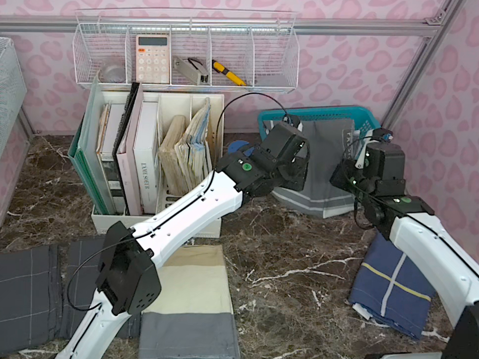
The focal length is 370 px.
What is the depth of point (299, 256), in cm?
95.0
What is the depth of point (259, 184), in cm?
59.9
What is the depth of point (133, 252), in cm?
60.0
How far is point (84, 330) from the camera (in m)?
0.607
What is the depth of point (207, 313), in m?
0.842
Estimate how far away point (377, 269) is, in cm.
90.6
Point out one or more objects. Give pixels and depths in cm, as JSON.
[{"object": "cream and grey folded pillowcase", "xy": [192, 325], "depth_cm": 83.0}, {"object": "clear tape roll", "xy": [115, 75], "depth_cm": 100.0}, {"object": "pink calculator", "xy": [153, 64], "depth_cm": 96.6}, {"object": "green folder", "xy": [83, 155], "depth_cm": 77.1}, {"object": "white file organizer", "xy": [157, 145], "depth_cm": 93.3}, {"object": "yellow utility knife", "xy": [231, 76], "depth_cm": 99.6}]
